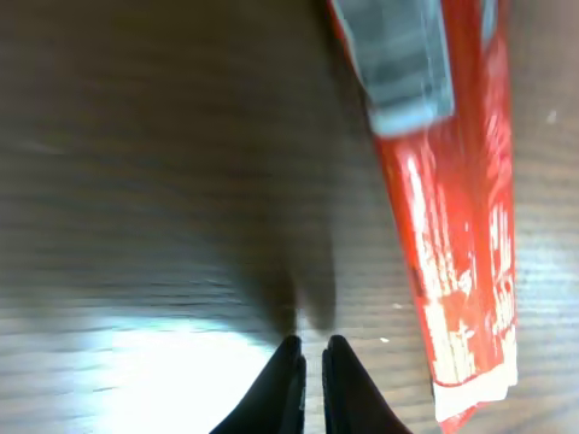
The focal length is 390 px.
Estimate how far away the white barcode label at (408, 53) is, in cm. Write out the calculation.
True span ~ 1.4 cm
Edge pixels: (356, 70), (445, 42)
Span in the image = sqrt((445 - 356)**2 + (70 - 42)**2) = 93 px
Depth = focal length * true span / span in the image = 390 * 1.4 / 93 = 5.9 cm
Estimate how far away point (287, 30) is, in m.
0.062
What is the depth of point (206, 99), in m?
0.064
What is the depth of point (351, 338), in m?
0.105
